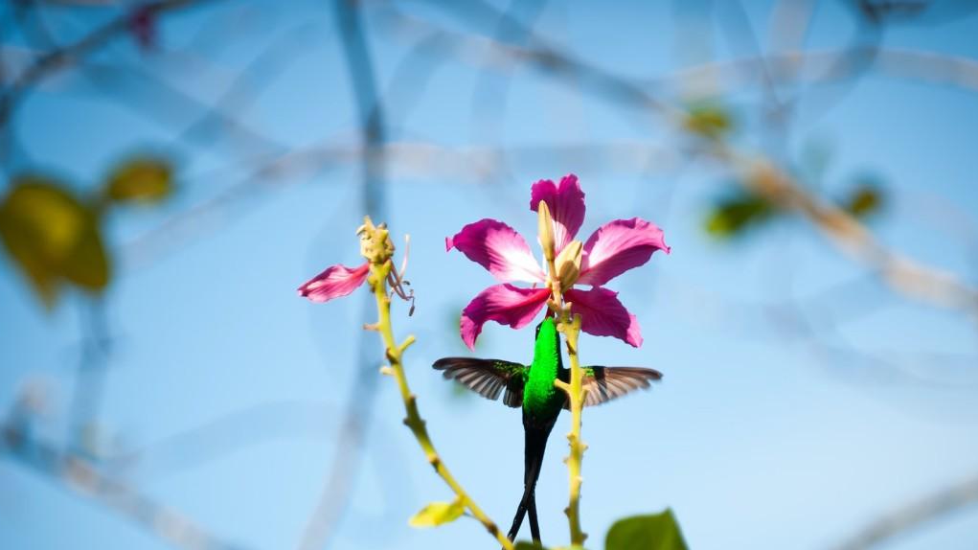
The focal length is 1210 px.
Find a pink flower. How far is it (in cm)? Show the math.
Pixel: (525, 266)
Edges: (449, 248), (670, 251)
Span in the image = sqrt((670 - 449)^2 + (251 - 248)^2) = 221 px
Physical span: about 10.5 cm
Distance from the camera = focal length * physical span / span in the image = 1210 * 10.5 / 221 = 57.5 cm
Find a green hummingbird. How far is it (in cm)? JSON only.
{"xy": [535, 413], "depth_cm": 55.2}
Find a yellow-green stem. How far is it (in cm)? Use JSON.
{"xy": [570, 387], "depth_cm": 53.9}
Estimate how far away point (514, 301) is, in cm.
57.5
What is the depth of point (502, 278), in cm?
58.5
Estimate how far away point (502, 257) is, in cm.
58.0
